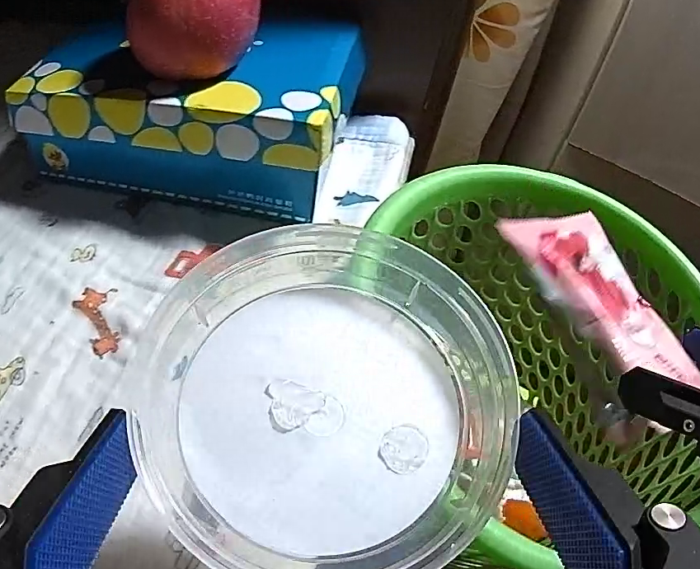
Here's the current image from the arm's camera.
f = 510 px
Relative to the camera, is the spot at pixel (x=170, y=561) farther off than the spot at pixel (x=274, y=496)?
a: Yes
b: No
a
I need to know which of the spot at pixel (x=260, y=424) and the spot at pixel (x=5, y=398) is farther from the camera.
a: the spot at pixel (x=5, y=398)
b: the spot at pixel (x=260, y=424)
a
Which is at less depth: the spot at pixel (x=417, y=505) or the spot at pixel (x=246, y=91)?
a: the spot at pixel (x=246, y=91)
b: the spot at pixel (x=417, y=505)
b
In this picture, how far from the camera is the spot at pixel (x=60, y=319)?
a: 5.3 inches
b: 10.3 inches
c: 39.5 inches
d: 20.2 inches
b
Estimate, in the real 3D scene, the distance from the spot at pixel (x=246, y=91) to the spot at pixel (x=417, y=505).
a: 87.7 inches
b: 9.6 inches
c: 42.0 inches
d: 20.1 inches
b
